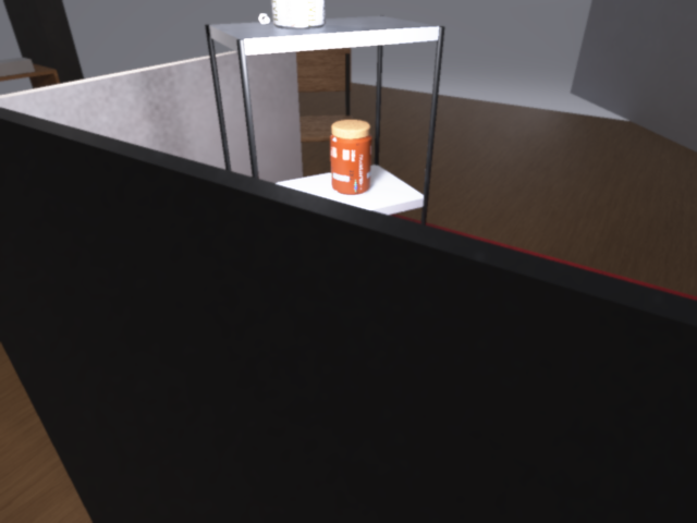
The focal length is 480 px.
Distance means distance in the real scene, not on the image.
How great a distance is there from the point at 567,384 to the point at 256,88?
1210 mm

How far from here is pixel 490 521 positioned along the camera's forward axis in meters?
0.31

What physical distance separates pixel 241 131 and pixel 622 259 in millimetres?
2054

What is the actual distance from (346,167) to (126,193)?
1.549 feet

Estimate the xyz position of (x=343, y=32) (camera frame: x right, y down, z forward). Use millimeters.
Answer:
(-7, -304, 638)

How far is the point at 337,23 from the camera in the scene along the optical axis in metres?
0.72

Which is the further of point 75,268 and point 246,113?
point 246,113

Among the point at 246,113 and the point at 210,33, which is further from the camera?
the point at 210,33

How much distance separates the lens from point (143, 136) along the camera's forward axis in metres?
1.03

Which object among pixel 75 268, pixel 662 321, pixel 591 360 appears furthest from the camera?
pixel 75 268

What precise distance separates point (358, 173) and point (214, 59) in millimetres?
285

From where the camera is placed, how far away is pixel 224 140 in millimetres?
798

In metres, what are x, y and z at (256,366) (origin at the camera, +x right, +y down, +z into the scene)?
(-0.074, 0.084, 0.385)

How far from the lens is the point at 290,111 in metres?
1.41

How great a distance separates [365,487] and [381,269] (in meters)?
0.21

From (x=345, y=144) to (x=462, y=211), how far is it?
2217 mm

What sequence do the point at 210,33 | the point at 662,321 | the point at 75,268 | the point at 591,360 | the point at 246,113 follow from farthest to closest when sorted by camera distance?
the point at 210,33, the point at 246,113, the point at 75,268, the point at 591,360, the point at 662,321

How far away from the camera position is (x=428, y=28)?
0.68 metres

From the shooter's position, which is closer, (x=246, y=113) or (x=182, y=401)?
(x=182, y=401)

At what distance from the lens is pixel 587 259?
2425 mm

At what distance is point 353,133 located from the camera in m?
0.78

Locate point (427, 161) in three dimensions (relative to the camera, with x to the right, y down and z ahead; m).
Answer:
(0.130, -0.164, 0.793)

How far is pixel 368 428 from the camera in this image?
1.113 ft
